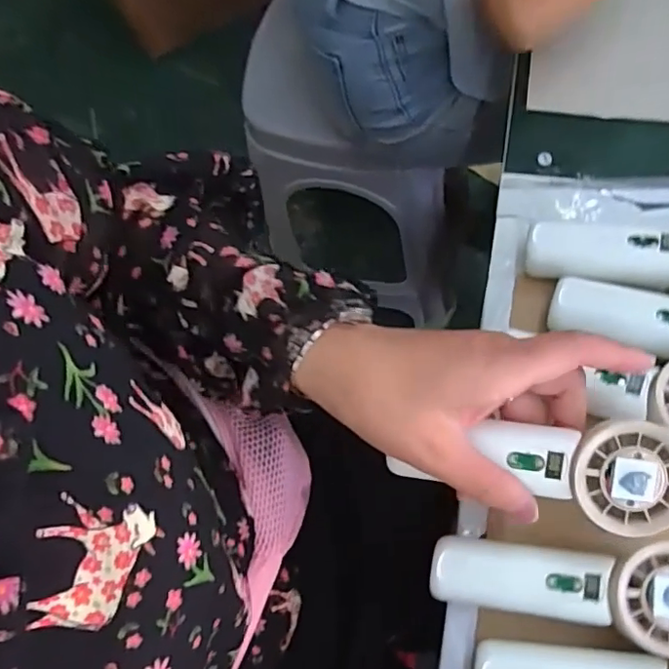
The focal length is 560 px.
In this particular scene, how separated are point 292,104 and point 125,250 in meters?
0.552

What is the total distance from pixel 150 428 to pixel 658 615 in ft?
0.832

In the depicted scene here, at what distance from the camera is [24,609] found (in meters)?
0.197

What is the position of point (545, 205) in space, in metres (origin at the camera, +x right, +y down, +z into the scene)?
(0.160, -0.093, 0.415)

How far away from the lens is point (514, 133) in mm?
445

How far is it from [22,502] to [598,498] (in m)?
0.241

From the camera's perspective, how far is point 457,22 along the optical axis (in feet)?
1.878

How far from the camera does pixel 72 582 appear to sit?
0.205m

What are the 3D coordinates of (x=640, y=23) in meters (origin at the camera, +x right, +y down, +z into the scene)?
(0.260, -0.254, 0.477)

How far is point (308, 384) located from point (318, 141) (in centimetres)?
62.0

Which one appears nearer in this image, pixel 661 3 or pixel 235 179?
pixel 235 179

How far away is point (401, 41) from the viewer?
0.635 m

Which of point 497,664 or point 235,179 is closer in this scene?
point 497,664

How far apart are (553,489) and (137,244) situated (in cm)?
26.1

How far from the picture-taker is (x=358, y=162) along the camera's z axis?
0.842 meters

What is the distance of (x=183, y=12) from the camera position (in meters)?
1.544

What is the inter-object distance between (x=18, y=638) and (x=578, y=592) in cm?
24.5

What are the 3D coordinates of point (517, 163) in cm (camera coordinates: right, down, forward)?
(14.3, -12.5, 43.4)

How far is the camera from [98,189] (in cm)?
33.9

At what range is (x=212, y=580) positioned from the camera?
234 mm

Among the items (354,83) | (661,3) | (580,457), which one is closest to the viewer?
(580,457)

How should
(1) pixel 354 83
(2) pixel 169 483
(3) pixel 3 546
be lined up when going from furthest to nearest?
(1) pixel 354 83 → (2) pixel 169 483 → (3) pixel 3 546

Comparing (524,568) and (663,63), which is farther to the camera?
(663,63)
